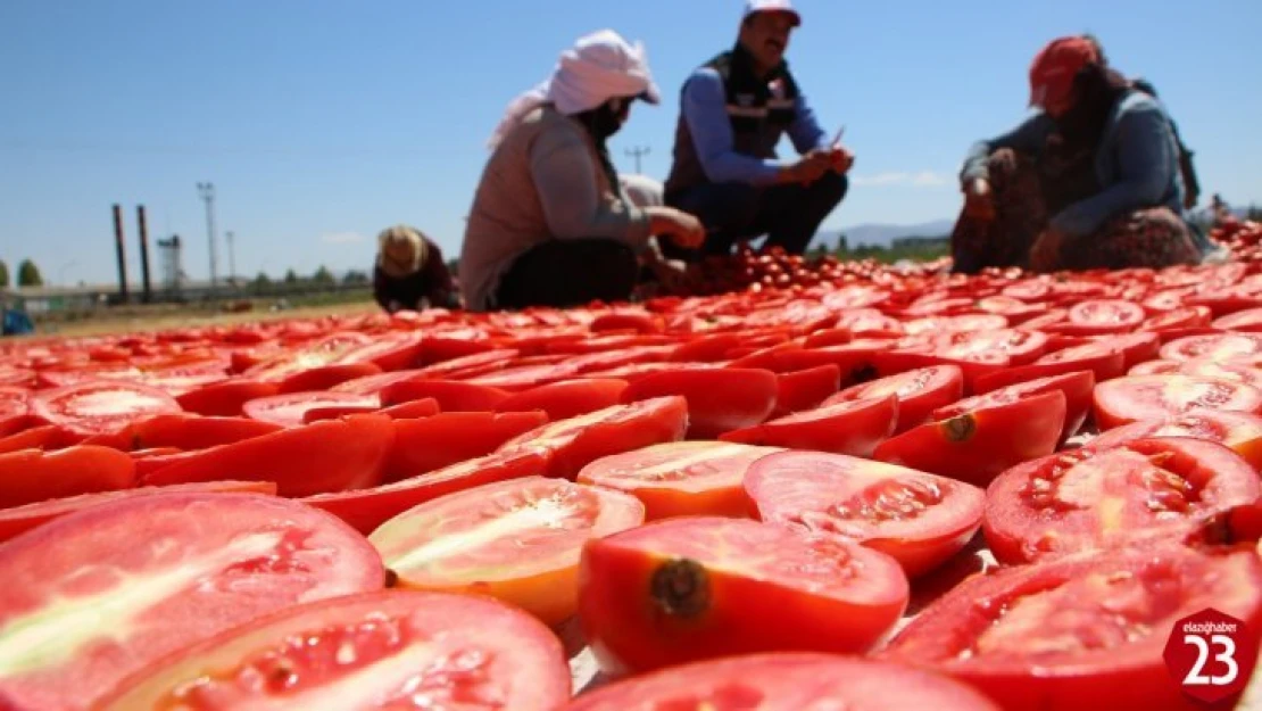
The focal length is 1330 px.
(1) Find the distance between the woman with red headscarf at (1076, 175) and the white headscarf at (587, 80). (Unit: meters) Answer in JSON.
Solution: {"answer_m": 1.83}
